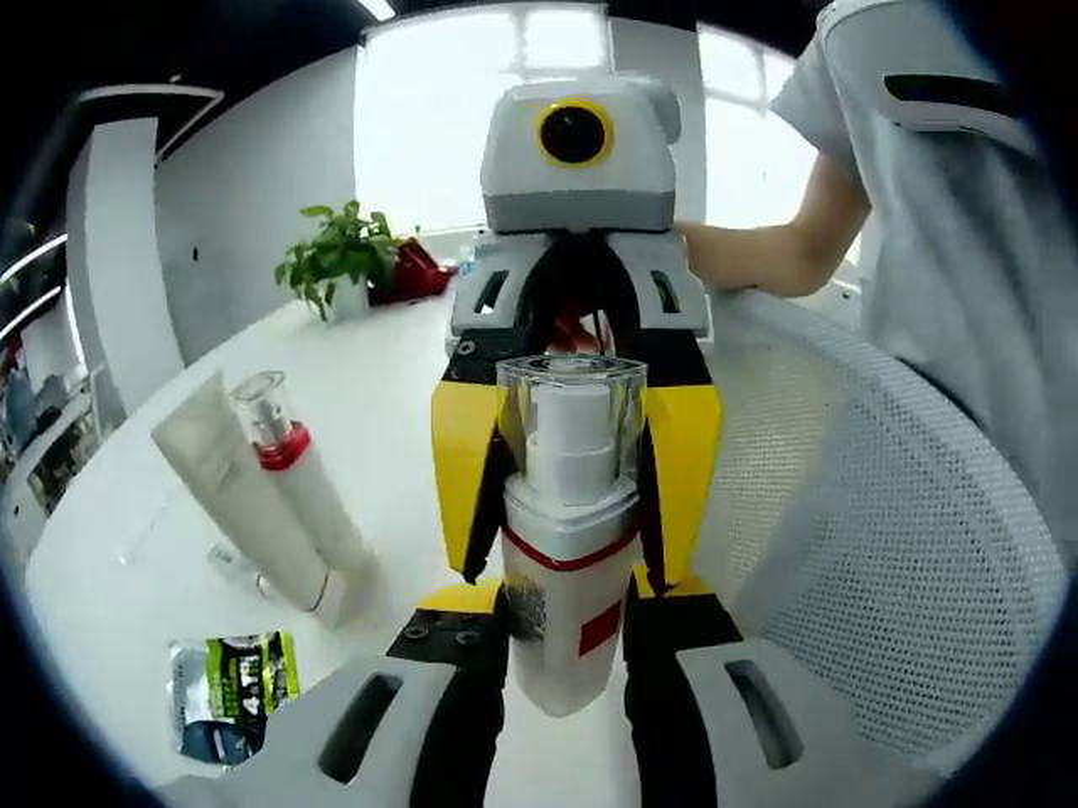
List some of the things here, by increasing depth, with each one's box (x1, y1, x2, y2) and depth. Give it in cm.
- white squeeze tube: [499, 355, 647, 717]; 6.9 cm
- white bottle red band: [502, 525, 637, 572]; 7.5 cm
- white bottle red band: [254, 421, 312, 471]; 16.7 cm
- white squeeze tube: [232, 372, 372, 621]; 17.1 cm
- green potted plant: [275, 200, 398, 320]; 76.9 cm
- red bag: [371, 237, 456, 305]; 96.3 cm

